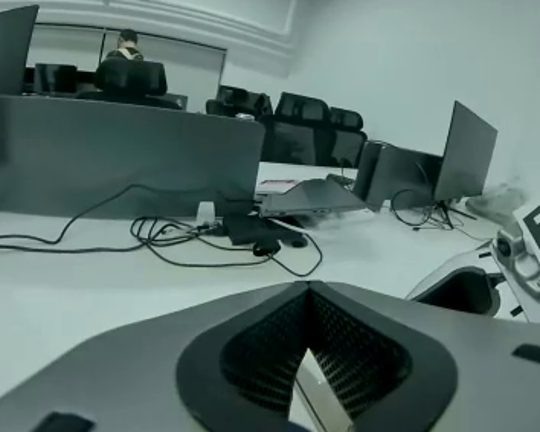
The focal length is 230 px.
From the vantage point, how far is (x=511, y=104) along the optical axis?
2.745 feet

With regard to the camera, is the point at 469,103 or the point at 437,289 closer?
the point at 437,289

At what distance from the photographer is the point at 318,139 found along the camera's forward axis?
1.396 metres

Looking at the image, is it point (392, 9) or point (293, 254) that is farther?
point (392, 9)

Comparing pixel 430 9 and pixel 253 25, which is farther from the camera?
pixel 253 25

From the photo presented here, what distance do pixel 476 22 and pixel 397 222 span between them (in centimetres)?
165.9

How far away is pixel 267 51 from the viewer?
2950mm

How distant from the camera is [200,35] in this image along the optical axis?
261.4 centimetres

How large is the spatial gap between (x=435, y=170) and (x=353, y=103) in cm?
162.4

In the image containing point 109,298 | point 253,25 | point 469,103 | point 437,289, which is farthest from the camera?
point 253,25

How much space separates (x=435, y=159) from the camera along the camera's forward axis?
783 mm

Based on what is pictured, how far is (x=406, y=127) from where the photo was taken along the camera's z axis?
1.587 meters

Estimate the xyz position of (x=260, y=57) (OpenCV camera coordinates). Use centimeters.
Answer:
(-21.8, -240.0, 299.6)

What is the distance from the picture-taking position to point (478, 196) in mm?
943

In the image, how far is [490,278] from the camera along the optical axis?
0.528 ft

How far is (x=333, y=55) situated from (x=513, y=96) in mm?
2052

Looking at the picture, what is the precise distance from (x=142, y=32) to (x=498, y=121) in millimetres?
4121

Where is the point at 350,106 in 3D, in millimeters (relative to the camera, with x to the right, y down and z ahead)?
(834, -1146, 2128)

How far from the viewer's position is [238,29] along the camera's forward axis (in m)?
2.404

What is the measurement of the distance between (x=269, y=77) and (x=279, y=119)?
2475mm

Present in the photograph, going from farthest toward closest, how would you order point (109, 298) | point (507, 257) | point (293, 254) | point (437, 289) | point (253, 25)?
point (253, 25), point (293, 254), point (109, 298), point (437, 289), point (507, 257)

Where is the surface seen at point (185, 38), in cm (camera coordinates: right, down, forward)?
(-130.8, -243.9, 262.6)

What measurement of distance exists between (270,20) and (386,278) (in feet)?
11.592
